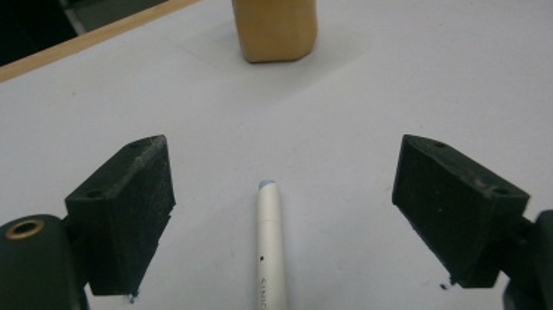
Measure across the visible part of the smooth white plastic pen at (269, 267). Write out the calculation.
Physical size ≈ 1.2 cm
Edge pixels: (257, 267), (283, 267)
Size in the image = 283 - 257 = 26 px
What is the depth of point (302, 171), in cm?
19.3
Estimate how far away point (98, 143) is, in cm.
23.4
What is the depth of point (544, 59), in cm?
23.6
